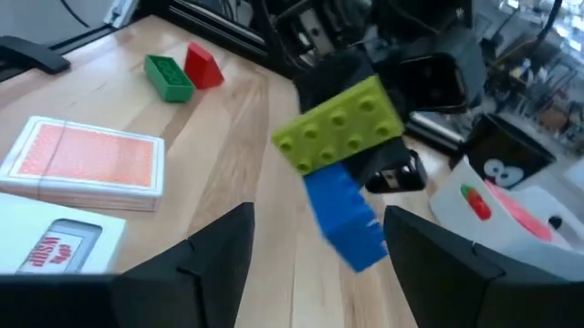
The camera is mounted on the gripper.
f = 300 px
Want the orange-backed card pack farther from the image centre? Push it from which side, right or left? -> right
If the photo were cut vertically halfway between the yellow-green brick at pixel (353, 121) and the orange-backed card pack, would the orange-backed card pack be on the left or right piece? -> left
